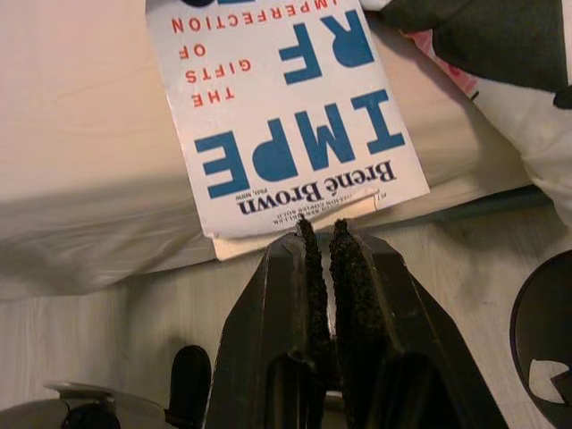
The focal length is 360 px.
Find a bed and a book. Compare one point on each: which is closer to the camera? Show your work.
Bed: at (81, 134), depth ≈ 26.7 cm
Book: at (278, 107), depth ≈ 24.0 cm
Depths: 24.0 < 26.7
Answer: book
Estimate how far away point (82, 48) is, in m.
0.28
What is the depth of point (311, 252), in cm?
8.5
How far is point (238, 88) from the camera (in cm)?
23.7
